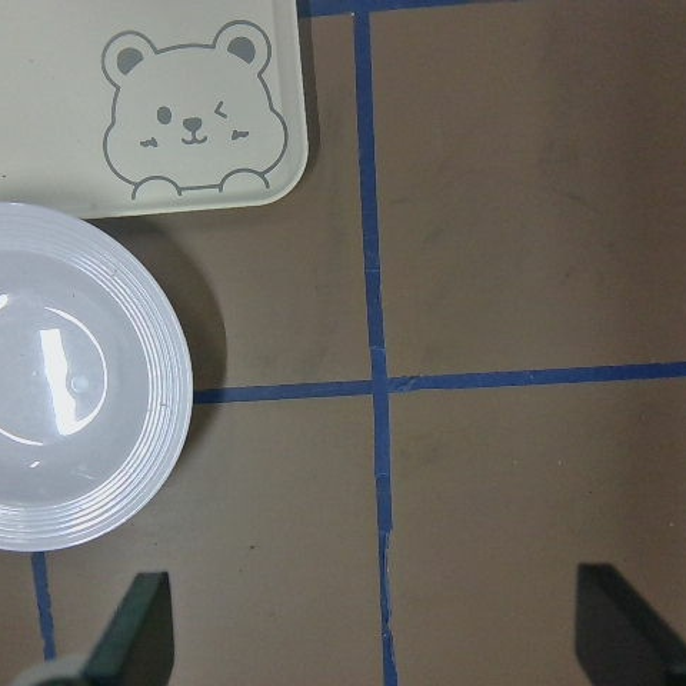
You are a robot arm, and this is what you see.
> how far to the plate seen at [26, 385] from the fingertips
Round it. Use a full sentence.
Measured at the fingertips, my distance to the plate seen at [26, 385] is 35 cm.
